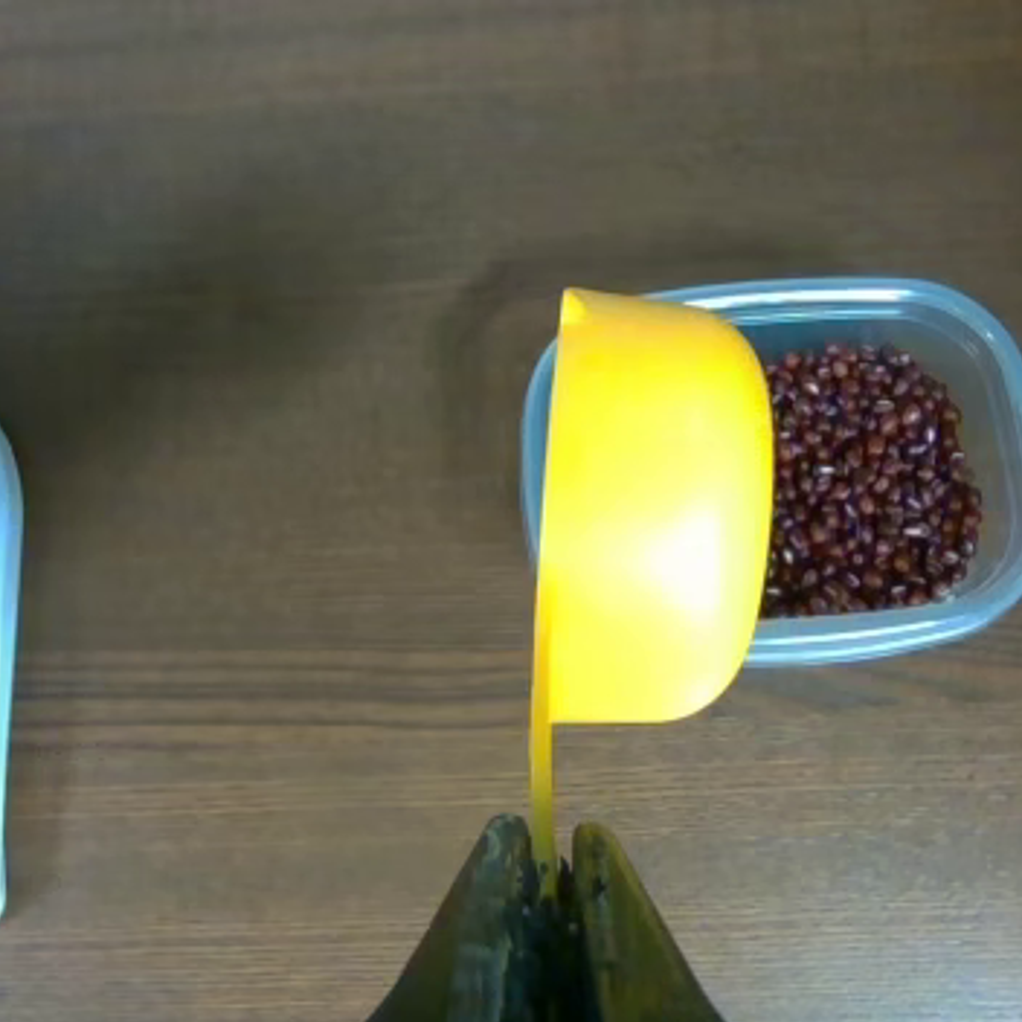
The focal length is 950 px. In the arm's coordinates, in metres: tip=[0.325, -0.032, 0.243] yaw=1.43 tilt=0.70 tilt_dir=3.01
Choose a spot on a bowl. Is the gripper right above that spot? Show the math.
Bowl: at (791, 315)
Going straight down, the gripper lands at: (572, 807)
Offset right in the picture: about 0.073 m
Offset up in the picture: about 0.157 m
Picture right, in the arm's axes = (cos(yaw), sin(yaw)) = (cos(1.43), sin(1.43)) = (0.140, 0.990)
Picture up, in the arm's axes = (-sin(yaw), cos(yaw)) = (-0.990, 0.140)
Move = offset right * picture right + offset up * picture up = 0.073 * (0.140, 0.990) + 0.157 * (-0.990, 0.140) = (-0.145, 0.094) m
New position = tip + move = (0.325, -0.032) + (-0.145, 0.094) = (0.180, 0.062) m
Length of the move = sqrt((-0.145)^2 + 0.094^2) = 0.173 m
Lined up (within 0.02 m)? 0.173 >= 0.02, so no
